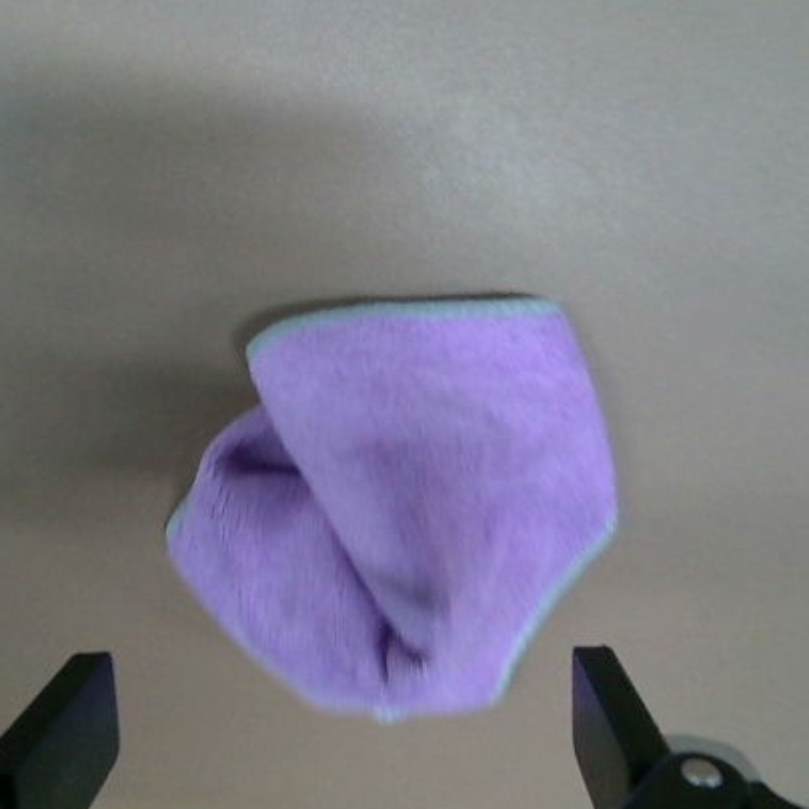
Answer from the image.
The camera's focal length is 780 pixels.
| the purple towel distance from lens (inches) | 8.7 |
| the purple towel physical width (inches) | 5.7 |
